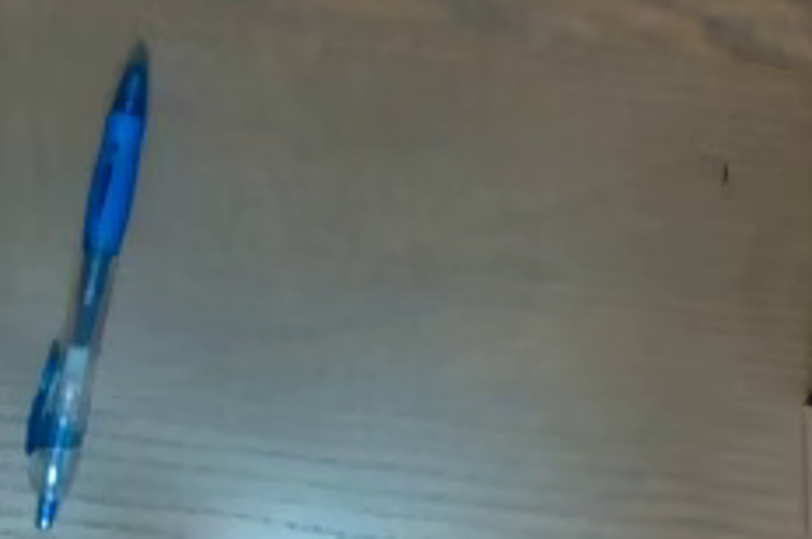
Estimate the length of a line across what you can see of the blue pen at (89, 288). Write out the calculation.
True size ≈ 14.2 cm
Edge pixels: (35, 507), (148, 55)
Size in the image = sqrt((148 - 35)^2 + (507 - 55)^2) = 466 px
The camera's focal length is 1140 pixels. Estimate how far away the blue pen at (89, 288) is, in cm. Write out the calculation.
Depth = focal length * true size / size in the image = 1140 * 14.2 / 466 = 34.7 cm
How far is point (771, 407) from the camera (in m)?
0.39
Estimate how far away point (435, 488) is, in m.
0.38
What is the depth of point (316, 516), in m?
0.37
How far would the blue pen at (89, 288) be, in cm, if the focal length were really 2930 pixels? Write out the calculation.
Depth = focal length * true size / size in the image = 2930 * 14.2 / 466 = 89.3 cm
